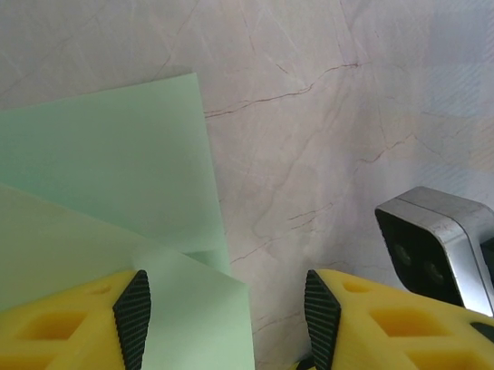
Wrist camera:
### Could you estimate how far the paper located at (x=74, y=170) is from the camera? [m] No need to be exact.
0.08

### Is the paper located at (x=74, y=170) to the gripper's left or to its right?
left

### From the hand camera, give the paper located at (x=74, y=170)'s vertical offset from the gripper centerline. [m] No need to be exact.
up by 0.03

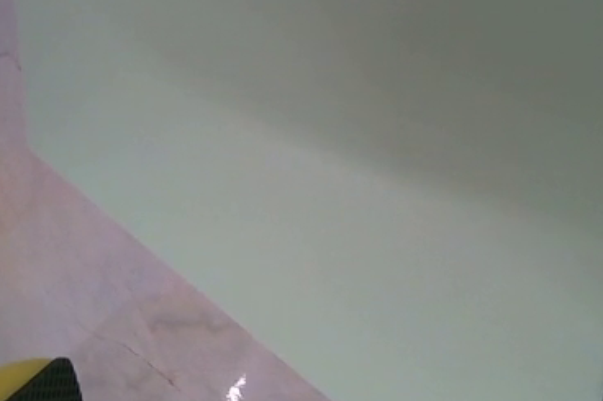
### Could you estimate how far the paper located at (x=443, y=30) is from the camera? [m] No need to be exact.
0.09

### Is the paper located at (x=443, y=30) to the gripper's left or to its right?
right

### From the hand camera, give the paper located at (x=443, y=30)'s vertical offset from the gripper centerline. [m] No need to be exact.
up by 0.05

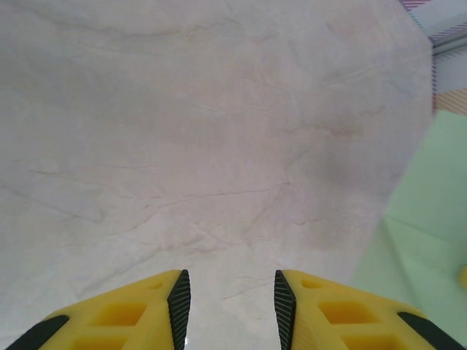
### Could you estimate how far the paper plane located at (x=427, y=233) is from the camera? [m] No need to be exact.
0.23

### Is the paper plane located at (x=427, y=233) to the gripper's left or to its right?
right

